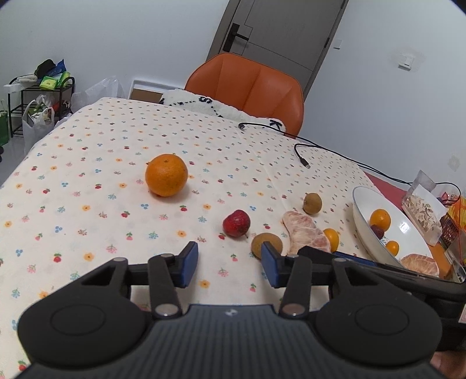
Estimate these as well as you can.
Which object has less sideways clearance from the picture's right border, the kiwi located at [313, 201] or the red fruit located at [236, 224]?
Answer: the kiwi
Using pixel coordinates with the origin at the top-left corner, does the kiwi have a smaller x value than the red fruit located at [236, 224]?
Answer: no
